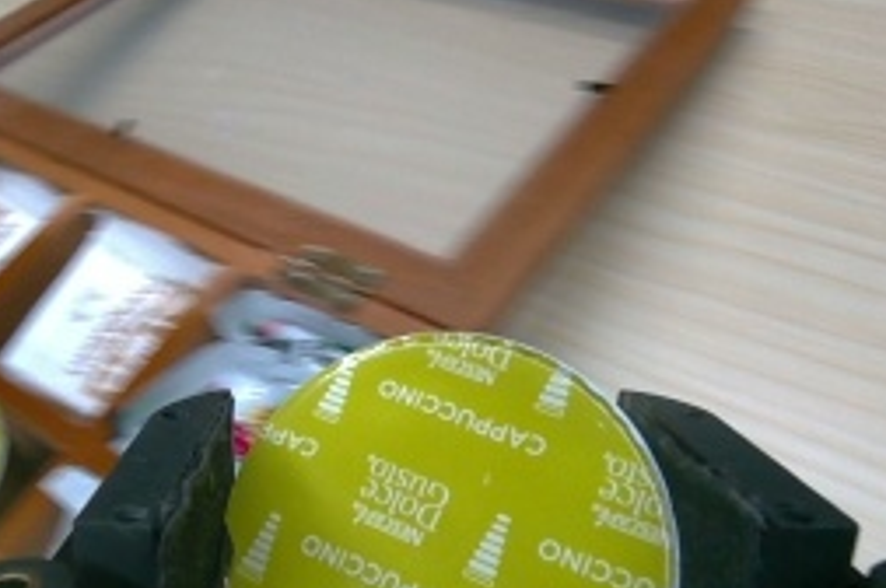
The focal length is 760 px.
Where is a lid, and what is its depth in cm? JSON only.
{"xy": [453, 579], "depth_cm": 8.1}
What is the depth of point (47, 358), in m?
0.210
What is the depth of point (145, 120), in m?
0.318
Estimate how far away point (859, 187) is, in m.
0.230
